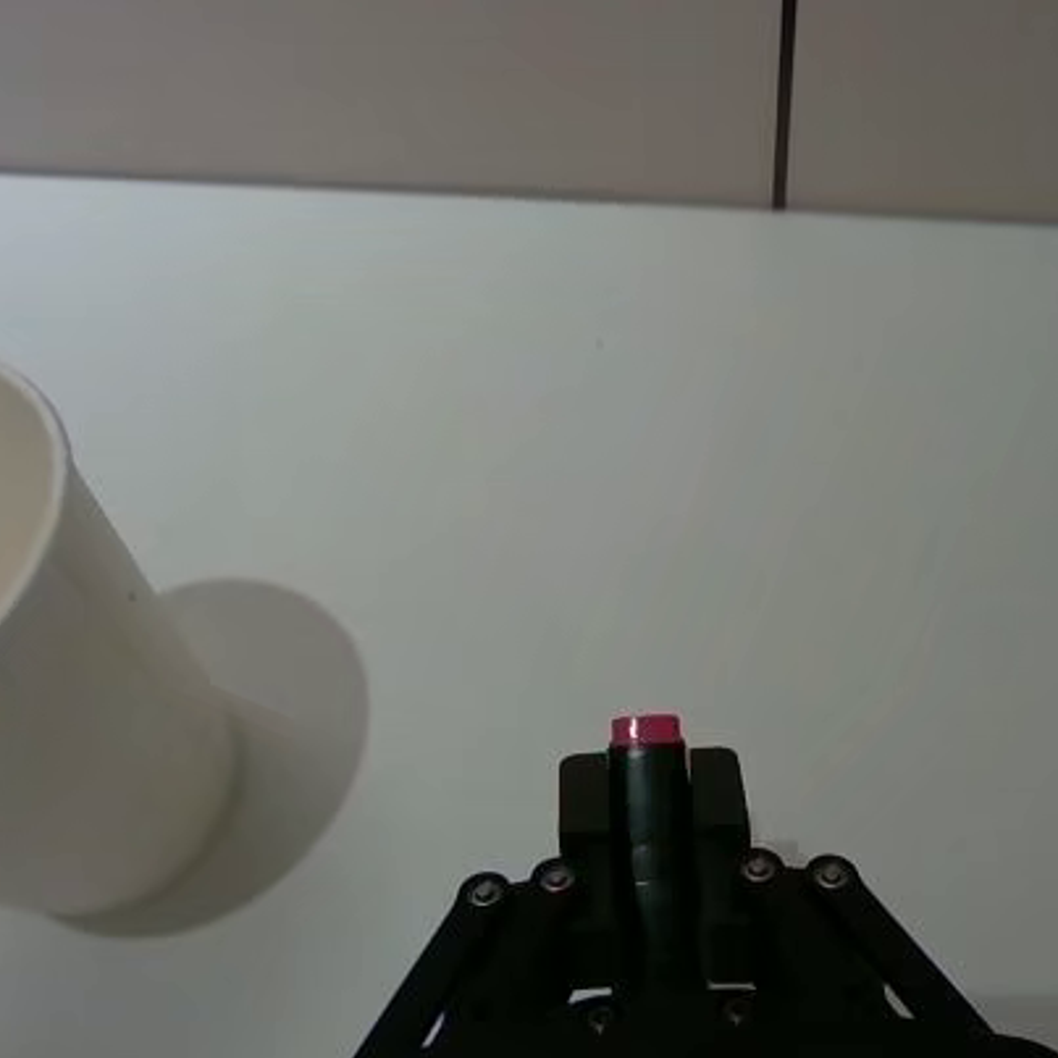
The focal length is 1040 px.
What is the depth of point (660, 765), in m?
0.158
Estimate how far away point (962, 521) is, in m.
0.289
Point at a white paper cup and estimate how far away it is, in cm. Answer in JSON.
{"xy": [14, 739], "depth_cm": 17.0}
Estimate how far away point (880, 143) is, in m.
0.334
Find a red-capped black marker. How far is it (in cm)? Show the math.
Pixel: (649, 804)
Endpoints: (612, 855), (691, 850)
Size in pixels = √((691 − 612)² + (855 − 850)²) = 79 px
Physical size ≈ 1.2 cm
Distance from the camera = focal length × physical size / size in pixels = 1040 × 1.2 / 79 = 15.8 cm
